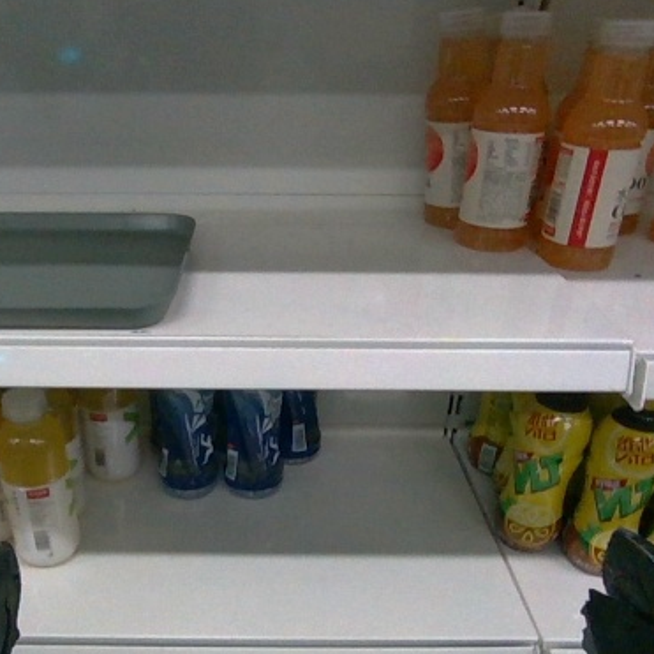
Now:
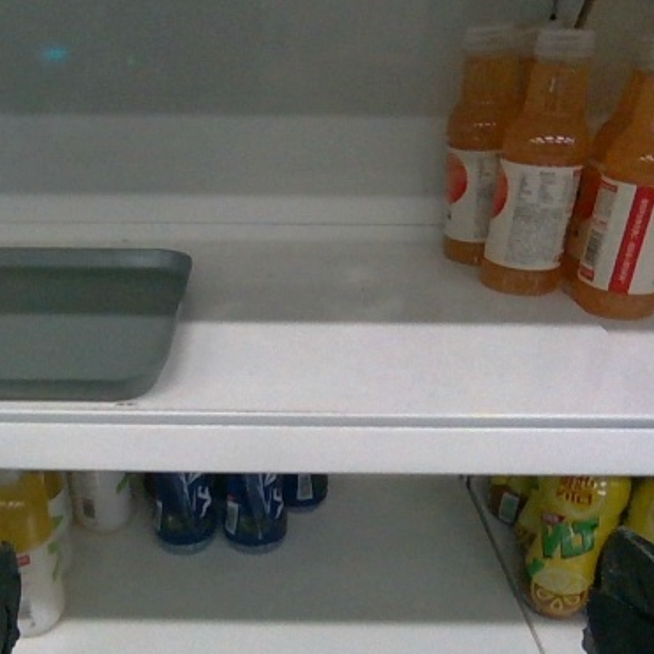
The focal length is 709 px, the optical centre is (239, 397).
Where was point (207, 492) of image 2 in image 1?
[209, 440]
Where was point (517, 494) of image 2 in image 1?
[495, 444]
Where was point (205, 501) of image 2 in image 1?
[207, 449]
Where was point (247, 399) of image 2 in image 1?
[245, 328]
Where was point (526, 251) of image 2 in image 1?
[495, 210]
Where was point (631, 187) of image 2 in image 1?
[585, 150]
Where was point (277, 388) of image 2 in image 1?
[271, 321]
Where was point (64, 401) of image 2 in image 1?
[86, 329]
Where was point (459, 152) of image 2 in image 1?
[436, 125]
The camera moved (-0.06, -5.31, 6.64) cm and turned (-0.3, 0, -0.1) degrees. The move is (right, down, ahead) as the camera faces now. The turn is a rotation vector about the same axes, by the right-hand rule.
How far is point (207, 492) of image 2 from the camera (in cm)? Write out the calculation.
In image 1: (209, 440)
Lens distortion: small
With the camera's turn undone = (209, 440) rotated by (0.3, 0, 0.1) degrees = (209, 436)
Parallax in y = 436 - 492 = -56 px
Pixels from centre = 436 - 397 = 39 px
Depth = (focal length * move down - pixels from centre * move ahead) / parallax = (709 * (-5.31) - 39 * 6.64) / (-56) = (-3764.79 - 258.96) / (-56) = -4023.75 / (-56) = 71.9 cm
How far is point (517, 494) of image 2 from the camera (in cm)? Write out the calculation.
In image 1: (495, 444)
Lens distortion: small
With the camera's turn undone = (495, 444) rotated by (0.3, 0, 0.1) degrees = (495, 441)
Parallax in y = 441 - 494 = -53 px
Pixels from centre = 441 - 397 = 44 px
Depth = (focal length * move down - pixels from centre * move ahead) / parallax = (709 * (-5.31) - 44 * 6.64) / (-53) = (-3764.79 - 292.16) / (-53) = -4056.95 / (-53) = 76.5 cm
